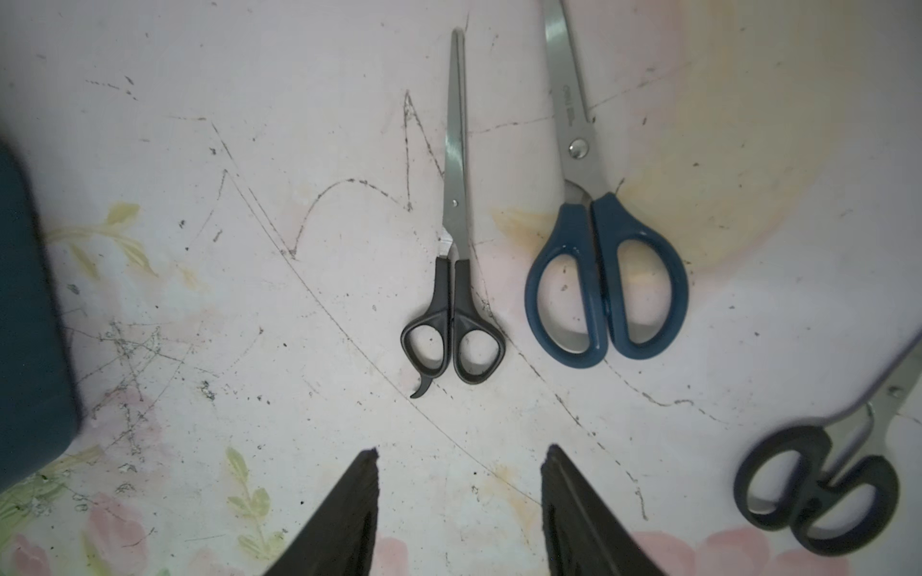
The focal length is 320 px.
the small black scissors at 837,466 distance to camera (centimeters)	15
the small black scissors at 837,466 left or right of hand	right
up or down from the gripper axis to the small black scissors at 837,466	down
